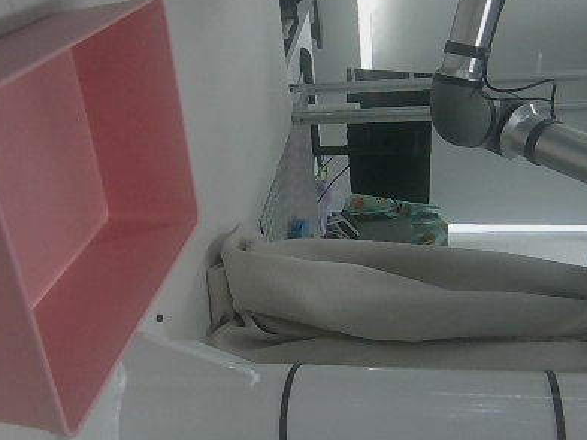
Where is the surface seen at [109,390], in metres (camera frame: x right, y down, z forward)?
(-0.191, 0.177, 0.717)

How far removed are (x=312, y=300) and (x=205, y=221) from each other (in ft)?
0.696

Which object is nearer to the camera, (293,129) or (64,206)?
(64,206)

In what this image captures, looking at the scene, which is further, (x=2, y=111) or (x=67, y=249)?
(x=67, y=249)

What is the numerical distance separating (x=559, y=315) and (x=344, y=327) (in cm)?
32.9

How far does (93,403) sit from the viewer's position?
1.589ft

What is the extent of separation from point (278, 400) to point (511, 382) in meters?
0.231

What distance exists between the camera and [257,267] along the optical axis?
106.6 cm

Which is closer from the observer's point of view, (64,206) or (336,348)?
(64,206)

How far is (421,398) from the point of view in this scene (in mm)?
688

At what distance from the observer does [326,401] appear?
701 mm

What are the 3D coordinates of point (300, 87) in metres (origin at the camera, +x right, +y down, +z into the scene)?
(0.023, -0.409, 2.107)

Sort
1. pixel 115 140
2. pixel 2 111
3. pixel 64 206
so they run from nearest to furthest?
pixel 2 111 < pixel 64 206 < pixel 115 140

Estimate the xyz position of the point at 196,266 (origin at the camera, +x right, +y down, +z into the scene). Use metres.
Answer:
(-0.148, 0.071, 1.049)

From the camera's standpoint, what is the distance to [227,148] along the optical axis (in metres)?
1.229

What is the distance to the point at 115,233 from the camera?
712 millimetres

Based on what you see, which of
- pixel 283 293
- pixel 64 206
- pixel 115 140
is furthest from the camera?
pixel 283 293

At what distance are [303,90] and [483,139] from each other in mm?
852

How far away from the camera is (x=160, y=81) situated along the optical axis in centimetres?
66.4

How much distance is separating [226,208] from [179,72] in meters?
0.312

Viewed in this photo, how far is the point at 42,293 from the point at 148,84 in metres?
0.222

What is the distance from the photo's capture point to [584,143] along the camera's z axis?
1243 millimetres

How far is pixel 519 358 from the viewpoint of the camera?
1049 millimetres
